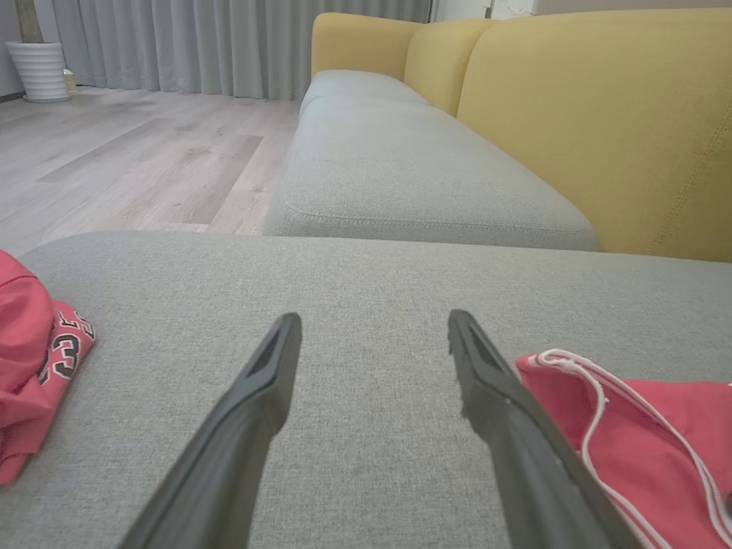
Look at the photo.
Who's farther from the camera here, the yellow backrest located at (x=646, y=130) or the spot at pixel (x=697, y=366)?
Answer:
the yellow backrest located at (x=646, y=130)
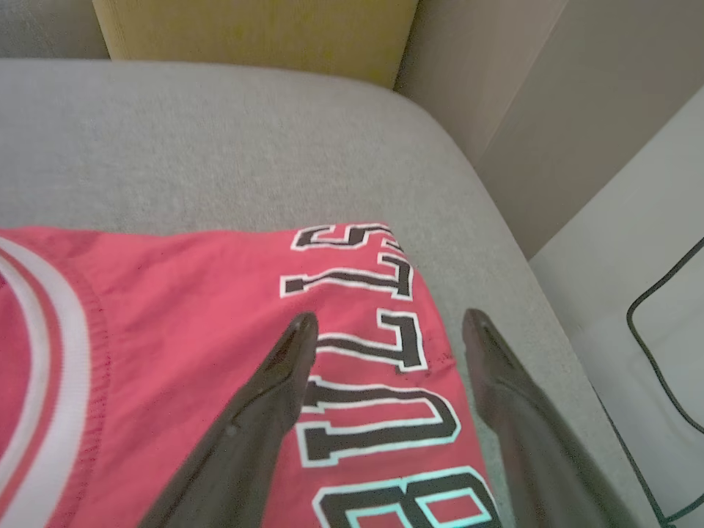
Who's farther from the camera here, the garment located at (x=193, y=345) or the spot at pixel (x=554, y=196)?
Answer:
the spot at pixel (x=554, y=196)
